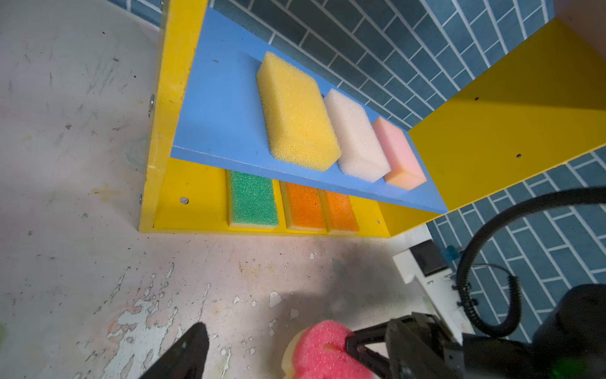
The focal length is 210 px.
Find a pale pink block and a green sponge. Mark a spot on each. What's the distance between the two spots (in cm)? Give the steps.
Pale pink block: at (405, 177), depth ≈ 30.8 cm
Green sponge: at (251, 200), depth ≈ 30.0 cm
Difference in the image plane ≈ 22.4 cm
Depth difference = 30.8 - 30.0 = 0.8 cm
Distance = sqrt(difference in the image plane^2 + depth difference^2) = sqrt(22.4^2 + 0.8^2) = 22.4 cm
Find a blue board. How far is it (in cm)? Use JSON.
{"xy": [222, 133], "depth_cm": 17.1}
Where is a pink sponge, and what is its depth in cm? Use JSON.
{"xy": [316, 358], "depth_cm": 20.8}
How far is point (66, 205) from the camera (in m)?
0.21
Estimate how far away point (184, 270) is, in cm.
24.7
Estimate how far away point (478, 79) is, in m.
0.41
